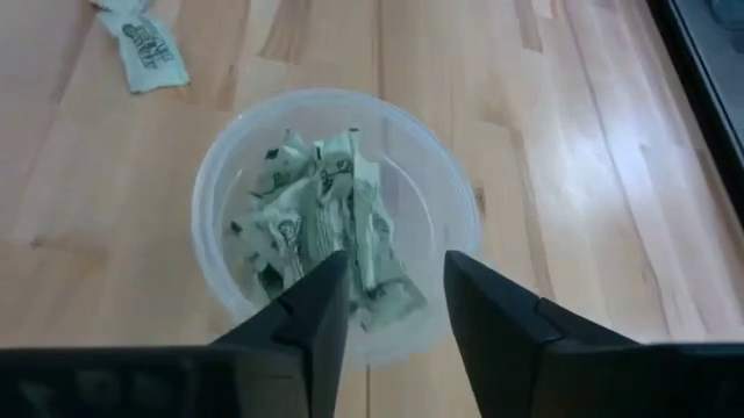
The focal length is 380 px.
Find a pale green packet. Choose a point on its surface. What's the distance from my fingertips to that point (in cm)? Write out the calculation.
Where the fingertips would meet: at (406, 271), depth ≈ 10.9 cm
Pale green packet: at (148, 51), depth ≈ 22.6 cm
Forward = object depth - fingertip depth = 22.6 - 10.9 = 11.7 cm
Right of the fingertips ≈ -14.4 cm
Down from the fingertips ≈ -11.2 cm
Straight-line distance = sqrt(forward^2 + right^2 + down^2) = sqrt(11.7^2 + (-14.4)^2 + (-11.2)^2) = 21.7 cm
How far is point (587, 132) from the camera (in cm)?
32.9
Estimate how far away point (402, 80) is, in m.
0.287
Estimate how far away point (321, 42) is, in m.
0.278
